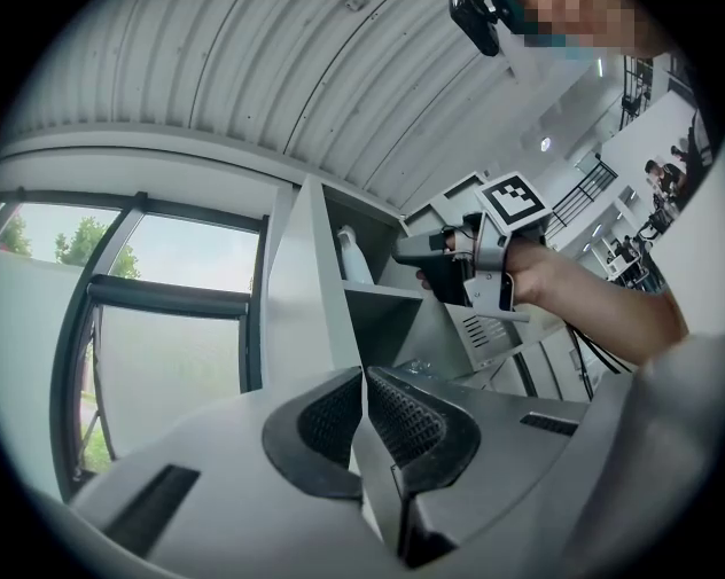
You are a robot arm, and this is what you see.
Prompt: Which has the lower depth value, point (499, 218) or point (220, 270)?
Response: point (499, 218)

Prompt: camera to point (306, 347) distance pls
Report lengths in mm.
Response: approximately 197 millimetres

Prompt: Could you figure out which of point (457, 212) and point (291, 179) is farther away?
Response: point (291, 179)

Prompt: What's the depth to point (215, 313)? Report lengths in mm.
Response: approximately 676 millimetres

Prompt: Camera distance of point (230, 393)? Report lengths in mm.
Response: approximately 592 millimetres

